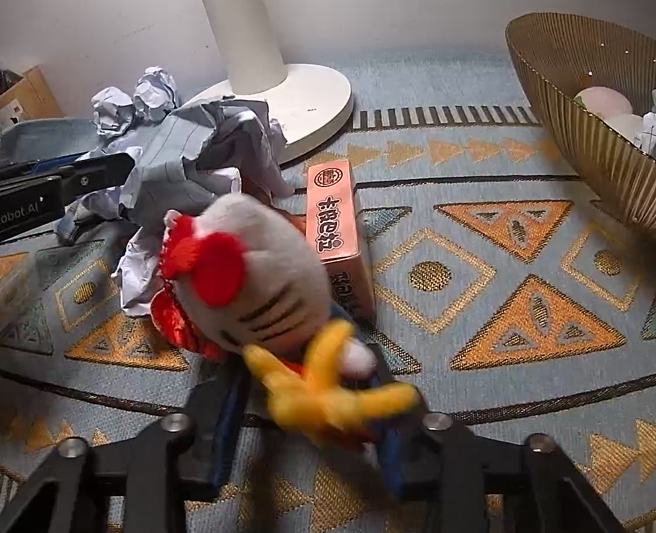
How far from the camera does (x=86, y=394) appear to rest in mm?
143

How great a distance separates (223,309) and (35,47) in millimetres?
459

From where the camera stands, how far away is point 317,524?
10.1 centimetres

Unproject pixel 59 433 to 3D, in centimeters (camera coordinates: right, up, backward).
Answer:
(-13.6, -8.7, -13.0)

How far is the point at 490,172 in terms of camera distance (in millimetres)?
192

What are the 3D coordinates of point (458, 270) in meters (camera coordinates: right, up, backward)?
(0.060, -0.002, -0.157)

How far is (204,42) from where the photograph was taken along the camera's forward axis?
292 mm

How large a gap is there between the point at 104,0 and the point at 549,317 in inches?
17.89

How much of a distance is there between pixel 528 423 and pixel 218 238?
0.412ft

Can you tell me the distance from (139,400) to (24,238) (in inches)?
9.34

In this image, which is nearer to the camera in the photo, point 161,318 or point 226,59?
point 161,318

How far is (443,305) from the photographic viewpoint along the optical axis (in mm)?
148

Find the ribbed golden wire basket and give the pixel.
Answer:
(604, 165)

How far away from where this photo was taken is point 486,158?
200 mm

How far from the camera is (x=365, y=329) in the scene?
0.15 meters

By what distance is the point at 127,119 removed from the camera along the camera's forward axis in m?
0.30

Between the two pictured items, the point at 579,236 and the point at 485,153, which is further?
the point at 485,153

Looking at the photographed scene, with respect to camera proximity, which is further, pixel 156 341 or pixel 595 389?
pixel 156 341
